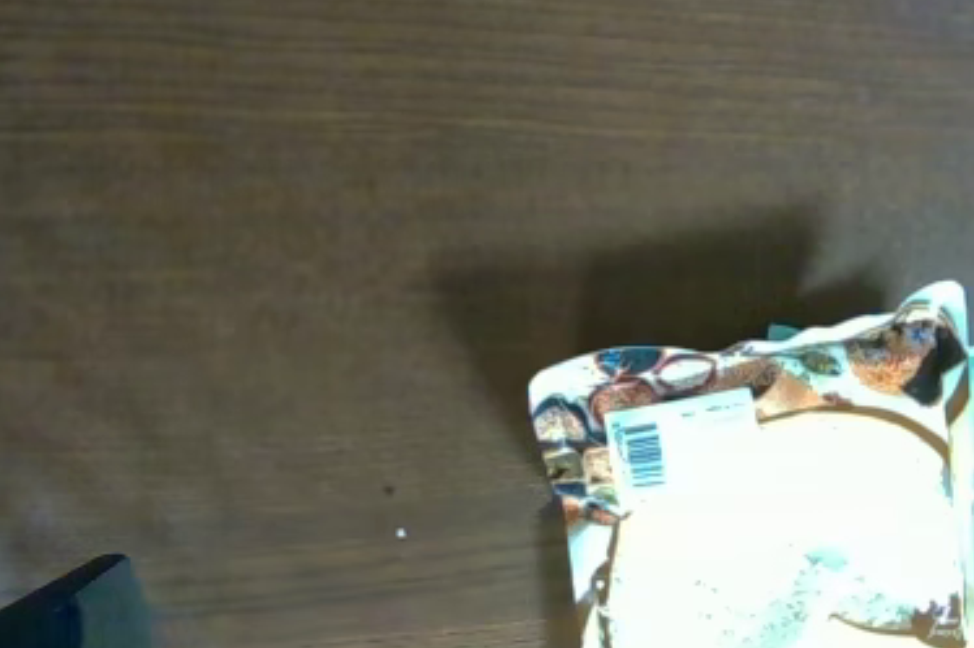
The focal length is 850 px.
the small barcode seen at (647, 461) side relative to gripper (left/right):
right
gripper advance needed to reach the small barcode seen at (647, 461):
0.157 m
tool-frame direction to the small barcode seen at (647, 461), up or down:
down
